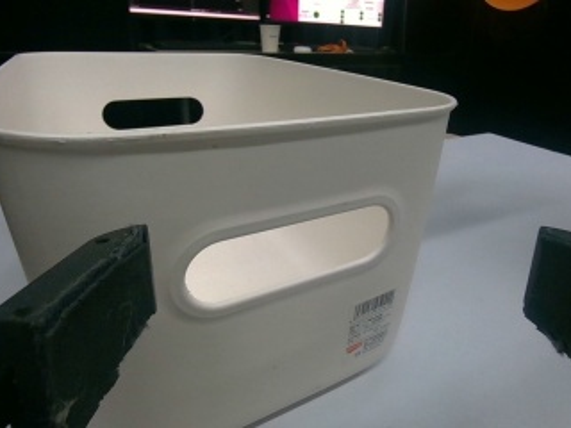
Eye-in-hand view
Question: which one is more distant the spot at pixel (x=227, y=189) or the spot at pixel (x=195, y=20)
Answer: the spot at pixel (x=195, y=20)

Question: How far away does the spot at pixel (x=66, y=98) sit from the point where this was shot (centimeters)? A rough figure will do.
Answer: about 31 cm

Question: Can you tell how far the spot at pixel (x=270, y=336) is from the camera (centimeters)? A rough figure will do.
Answer: about 16 cm

Question: Based on this photo, what's the distance between the spot at pixel (x=227, y=189) and the spot at pixel (x=270, y=336) (centimeters)? A rough figure will do.
Answer: about 7 cm

